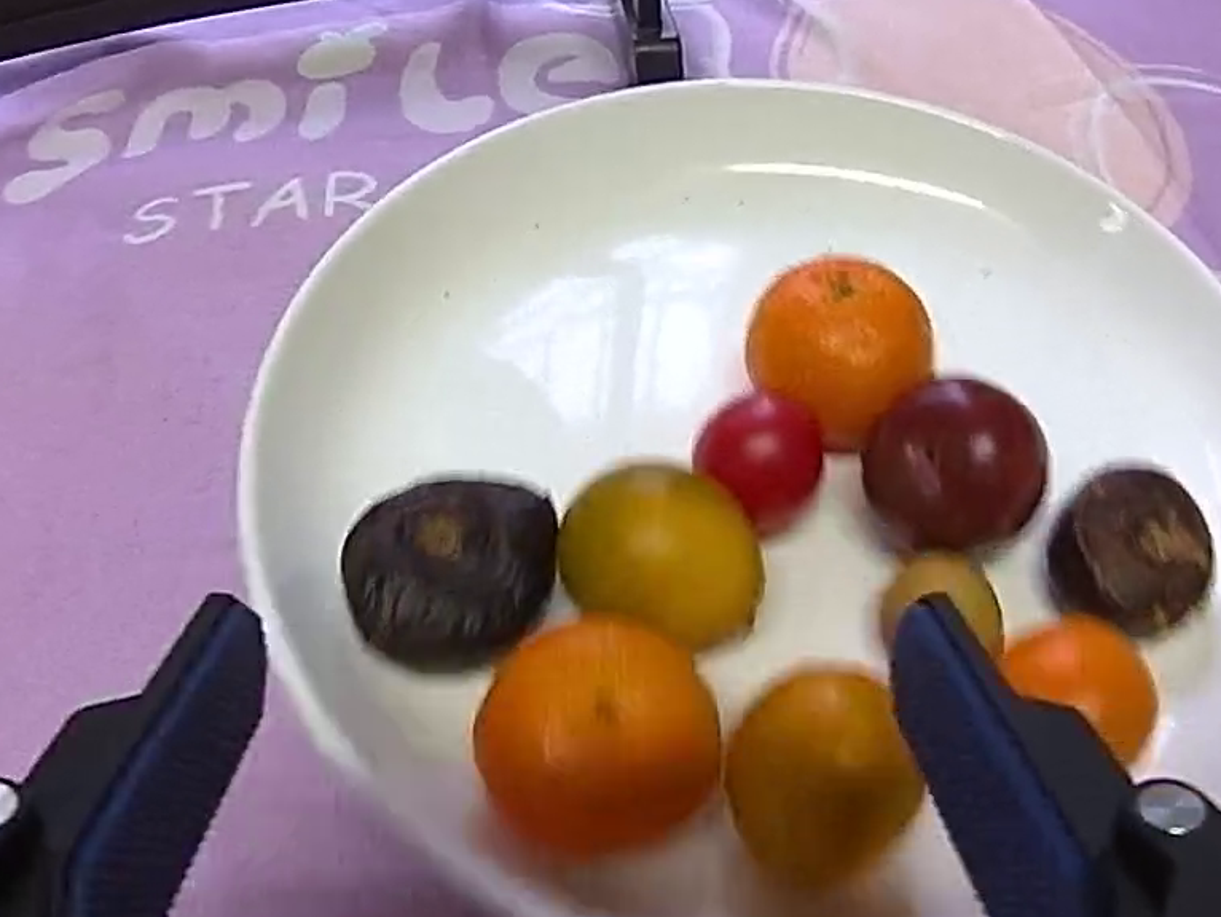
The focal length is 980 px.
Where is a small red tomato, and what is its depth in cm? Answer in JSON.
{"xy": [762, 440], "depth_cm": 20.4}
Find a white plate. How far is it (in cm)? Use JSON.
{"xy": [541, 311], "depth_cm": 26.7}
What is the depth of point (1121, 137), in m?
0.31
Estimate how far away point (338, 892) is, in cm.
17.1
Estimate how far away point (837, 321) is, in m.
0.22
